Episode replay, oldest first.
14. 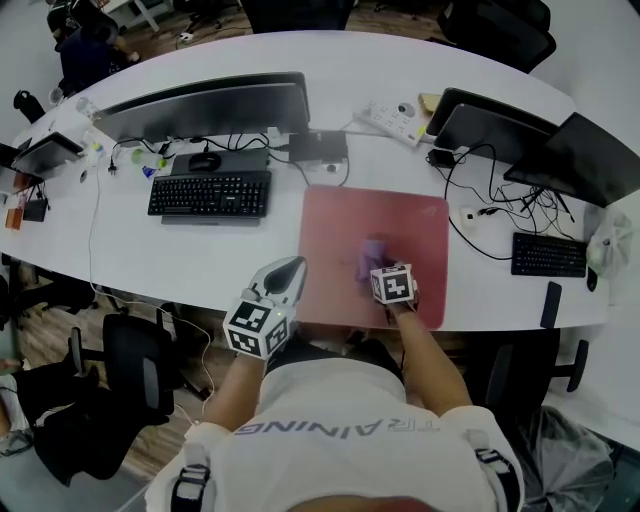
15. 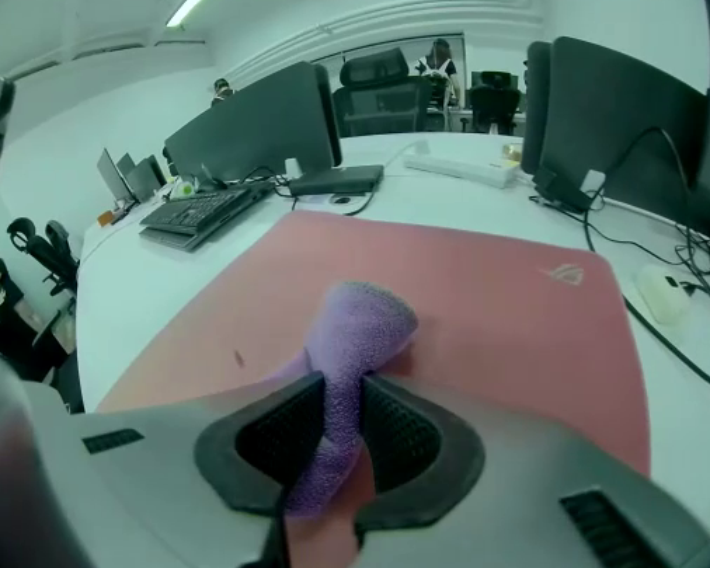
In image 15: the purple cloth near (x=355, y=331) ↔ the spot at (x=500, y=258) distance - 17.7 cm.
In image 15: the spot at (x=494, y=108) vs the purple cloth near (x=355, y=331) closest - The purple cloth near (x=355, y=331).
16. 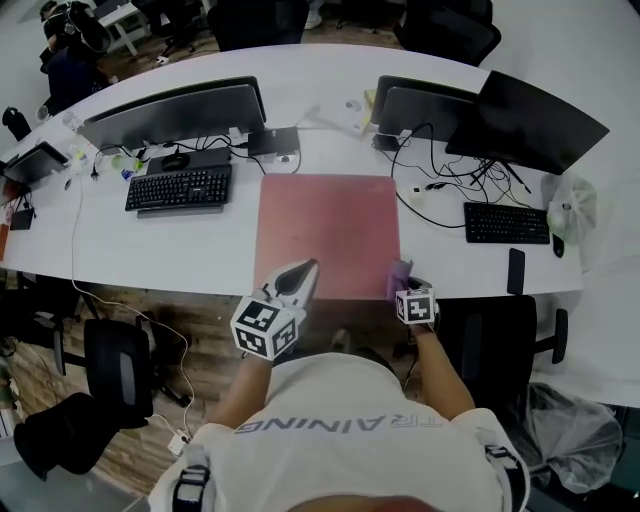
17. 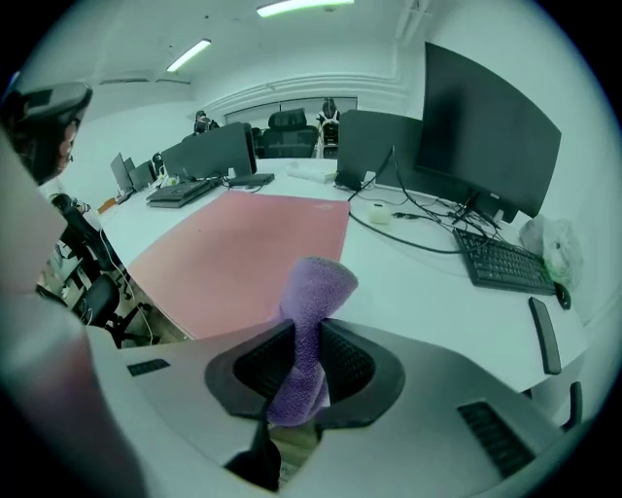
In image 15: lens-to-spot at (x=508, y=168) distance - 29.1 cm.
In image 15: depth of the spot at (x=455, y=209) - 27.5 cm.
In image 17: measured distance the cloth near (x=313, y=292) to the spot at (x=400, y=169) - 52.5 cm.
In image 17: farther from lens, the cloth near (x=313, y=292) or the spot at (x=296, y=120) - The spot at (x=296, y=120).
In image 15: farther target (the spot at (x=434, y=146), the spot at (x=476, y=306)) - The spot at (x=434, y=146).
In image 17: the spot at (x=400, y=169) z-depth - 41.6 cm.
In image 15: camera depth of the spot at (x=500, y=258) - 19.2 cm.
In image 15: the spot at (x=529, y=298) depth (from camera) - 15.5 cm.
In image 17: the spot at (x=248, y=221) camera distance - 32.2 cm.
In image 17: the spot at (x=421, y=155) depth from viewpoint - 29.2 cm.
